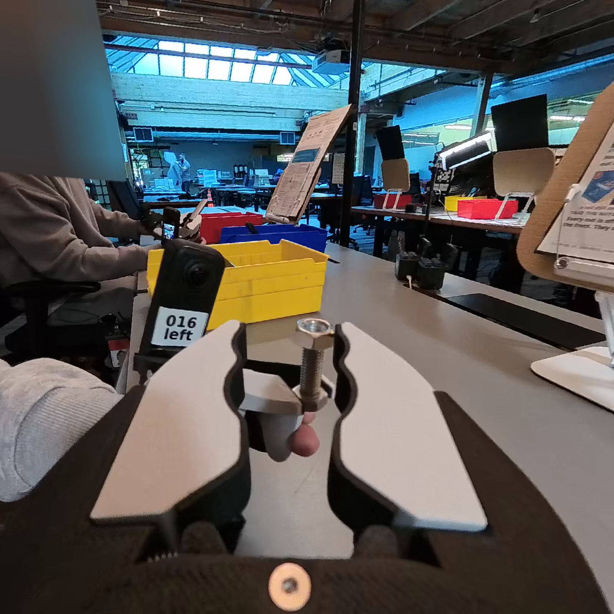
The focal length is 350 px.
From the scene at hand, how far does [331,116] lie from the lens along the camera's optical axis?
142.8cm

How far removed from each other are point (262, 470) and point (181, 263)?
0.181 meters

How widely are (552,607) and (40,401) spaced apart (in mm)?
320

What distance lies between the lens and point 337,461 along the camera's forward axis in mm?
71

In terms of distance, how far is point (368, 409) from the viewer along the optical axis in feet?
0.283

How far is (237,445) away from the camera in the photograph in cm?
7.3

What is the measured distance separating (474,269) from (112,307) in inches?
94.96

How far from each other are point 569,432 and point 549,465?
64 millimetres

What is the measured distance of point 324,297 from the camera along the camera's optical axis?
75.2 cm

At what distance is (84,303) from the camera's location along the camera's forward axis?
3.343 feet

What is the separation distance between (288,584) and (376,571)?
13 millimetres

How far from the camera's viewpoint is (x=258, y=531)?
0.229m

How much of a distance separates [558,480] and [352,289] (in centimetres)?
56.5

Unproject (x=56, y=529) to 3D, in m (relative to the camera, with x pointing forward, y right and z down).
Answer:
(0.054, -0.043, 0.038)

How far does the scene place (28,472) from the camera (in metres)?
0.242

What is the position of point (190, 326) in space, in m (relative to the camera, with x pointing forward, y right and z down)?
(0.274, -0.094, 0.017)

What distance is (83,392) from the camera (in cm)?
26.7

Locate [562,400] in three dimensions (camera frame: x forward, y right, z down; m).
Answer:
(0.392, 0.281, 0.107)
